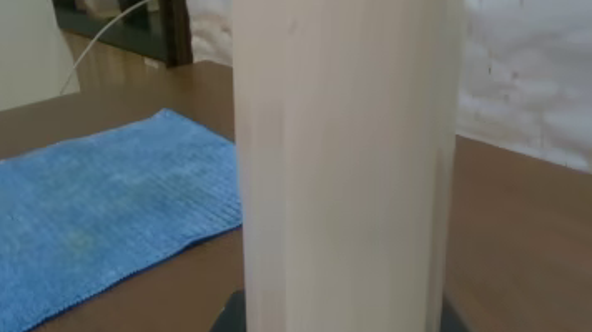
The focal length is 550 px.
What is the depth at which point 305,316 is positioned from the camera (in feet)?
0.228

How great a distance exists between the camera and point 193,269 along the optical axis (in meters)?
0.412

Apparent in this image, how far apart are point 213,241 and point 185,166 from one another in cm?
14.5

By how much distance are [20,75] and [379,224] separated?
1.746 metres

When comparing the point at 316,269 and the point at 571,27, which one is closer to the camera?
the point at 316,269

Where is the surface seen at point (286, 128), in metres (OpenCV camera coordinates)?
(-0.001, -0.004, 0.064)

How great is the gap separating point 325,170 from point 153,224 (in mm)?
423

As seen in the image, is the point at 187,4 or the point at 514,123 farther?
the point at 187,4

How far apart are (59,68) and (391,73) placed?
1770mm

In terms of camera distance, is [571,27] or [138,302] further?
[571,27]

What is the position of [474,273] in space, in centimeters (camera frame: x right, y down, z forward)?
(12.6, 7.5, 37.8)

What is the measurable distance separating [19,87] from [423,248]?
1.758 metres

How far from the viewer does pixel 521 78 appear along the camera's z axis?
51.5 cm

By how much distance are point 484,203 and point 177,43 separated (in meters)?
0.719

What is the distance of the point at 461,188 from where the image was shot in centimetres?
48.7

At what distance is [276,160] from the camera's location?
6.7 cm

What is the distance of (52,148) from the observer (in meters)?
0.636

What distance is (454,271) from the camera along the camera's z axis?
38.3 cm

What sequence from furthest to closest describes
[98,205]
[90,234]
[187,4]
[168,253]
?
[187,4], [98,205], [90,234], [168,253]

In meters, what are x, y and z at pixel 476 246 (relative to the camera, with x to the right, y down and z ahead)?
(0.136, 0.061, 0.406)

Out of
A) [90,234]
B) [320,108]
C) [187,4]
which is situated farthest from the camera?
[187,4]

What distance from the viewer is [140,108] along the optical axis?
74.5 cm

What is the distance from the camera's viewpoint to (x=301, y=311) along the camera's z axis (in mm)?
69
